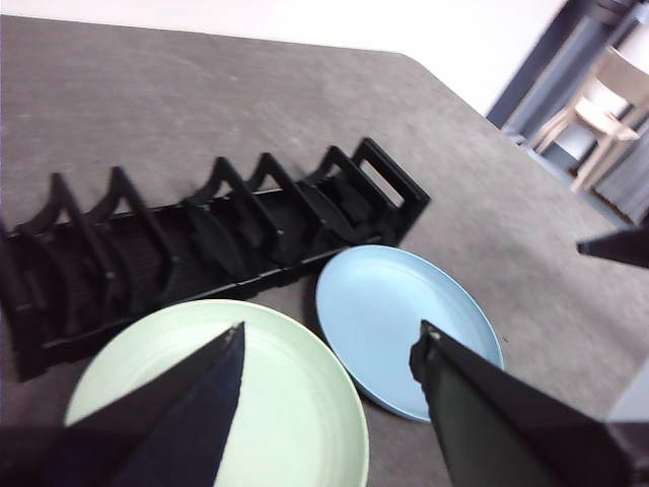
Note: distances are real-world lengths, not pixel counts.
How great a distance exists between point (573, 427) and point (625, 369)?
0.623 m

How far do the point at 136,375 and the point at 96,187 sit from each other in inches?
8.05

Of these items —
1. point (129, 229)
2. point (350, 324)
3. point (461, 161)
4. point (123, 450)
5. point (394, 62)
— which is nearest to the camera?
point (123, 450)

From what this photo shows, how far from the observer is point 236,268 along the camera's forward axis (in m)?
0.416

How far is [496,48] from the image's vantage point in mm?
1354

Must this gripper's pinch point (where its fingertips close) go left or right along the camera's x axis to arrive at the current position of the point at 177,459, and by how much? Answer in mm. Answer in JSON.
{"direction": "left", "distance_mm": 29}

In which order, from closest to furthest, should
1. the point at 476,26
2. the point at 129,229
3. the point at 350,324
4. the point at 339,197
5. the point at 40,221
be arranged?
1. the point at 40,221
2. the point at 129,229
3. the point at 350,324
4. the point at 339,197
5. the point at 476,26

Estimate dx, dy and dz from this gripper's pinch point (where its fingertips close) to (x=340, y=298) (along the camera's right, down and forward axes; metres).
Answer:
(0.008, 0.028, 0.330)

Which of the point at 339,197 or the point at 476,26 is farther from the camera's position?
the point at 476,26

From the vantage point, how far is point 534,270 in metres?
0.654

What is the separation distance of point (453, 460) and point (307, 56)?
0.848 metres

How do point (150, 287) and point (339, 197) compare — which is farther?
point (339, 197)

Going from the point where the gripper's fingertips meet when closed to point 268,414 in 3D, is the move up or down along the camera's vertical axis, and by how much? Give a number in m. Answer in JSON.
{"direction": "down", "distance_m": 0.103}

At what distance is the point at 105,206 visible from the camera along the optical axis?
382 millimetres

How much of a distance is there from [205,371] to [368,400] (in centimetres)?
32.3

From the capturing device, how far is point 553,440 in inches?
2.67

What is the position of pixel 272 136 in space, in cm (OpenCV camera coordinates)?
(-8.1, -14.6, 62.5)

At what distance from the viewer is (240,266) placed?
418 millimetres

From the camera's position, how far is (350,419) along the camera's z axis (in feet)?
1.161

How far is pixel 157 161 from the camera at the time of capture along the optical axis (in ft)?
1.637

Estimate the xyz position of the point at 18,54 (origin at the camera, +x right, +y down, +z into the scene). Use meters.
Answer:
(-0.365, -0.221, 0.535)

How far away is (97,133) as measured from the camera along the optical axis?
1.618 ft

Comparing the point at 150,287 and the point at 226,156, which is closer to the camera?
the point at 150,287

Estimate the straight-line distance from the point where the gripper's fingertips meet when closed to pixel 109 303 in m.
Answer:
0.241

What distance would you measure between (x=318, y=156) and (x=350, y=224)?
156 millimetres

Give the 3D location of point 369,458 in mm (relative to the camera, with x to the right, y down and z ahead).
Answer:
(29, 168, 362)

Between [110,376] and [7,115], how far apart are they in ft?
1.050
